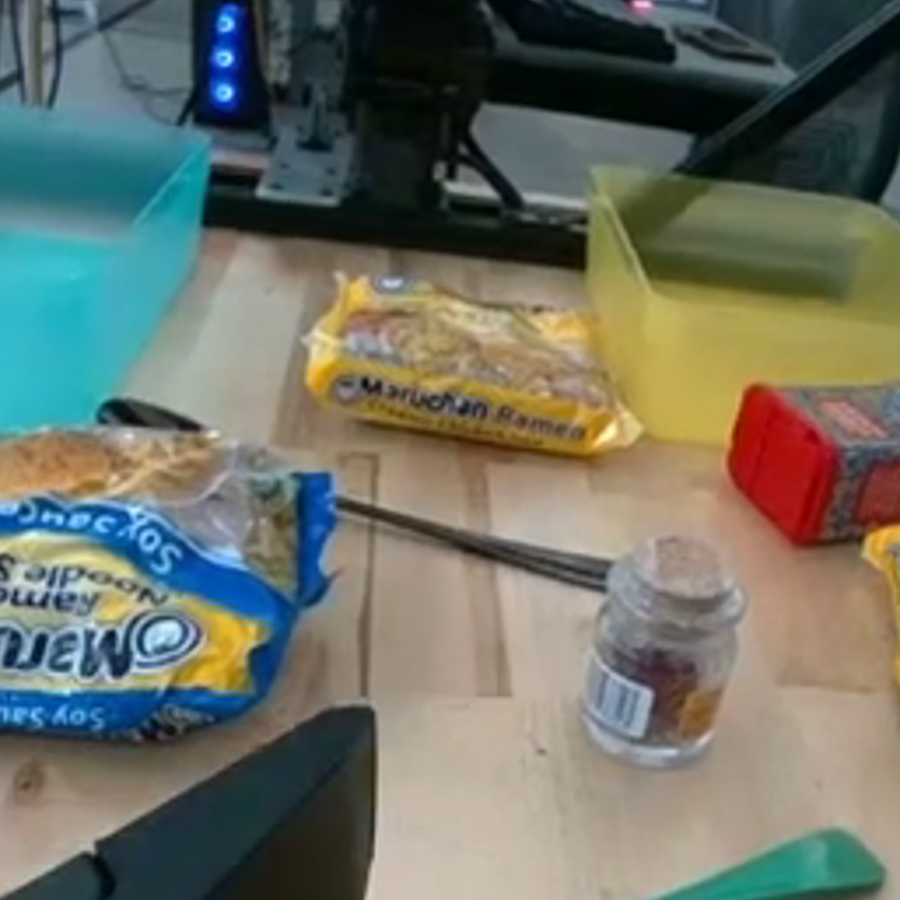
Input: Assuming identical actual sizes, which would cover more pixels: the yellow ramen pack at (x=471, y=369) or the blue-and-yellow ramen pack at (x=29, y=586)?
Output: The blue-and-yellow ramen pack.
Input: Counting pixel columns from the left edge, does the yellow ramen pack at (x=471, y=369) sit in a lower-numbered column than the small jar at (x=660, y=642)?
Output: Yes.
Input: Suppose something hits the yellow ramen pack at (x=471, y=369) on the side next to the small jar at (x=660, y=642). Does the yellow ramen pack at (x=471, y=369) move right or left in the image?
Output: Left.
Input: If the picture were flipped upside down, would the yellow ramen pack at (x=471, y=369) be below the small jar at (x=660, y=642)?
Output: Yes.
